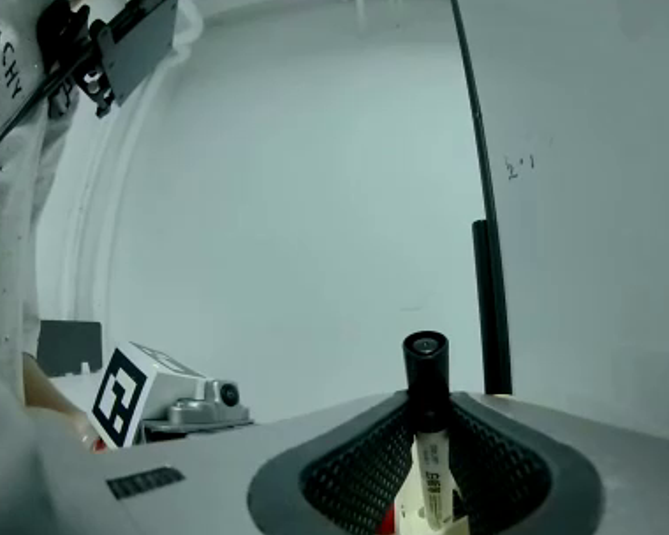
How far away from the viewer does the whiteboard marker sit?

0.10 m.

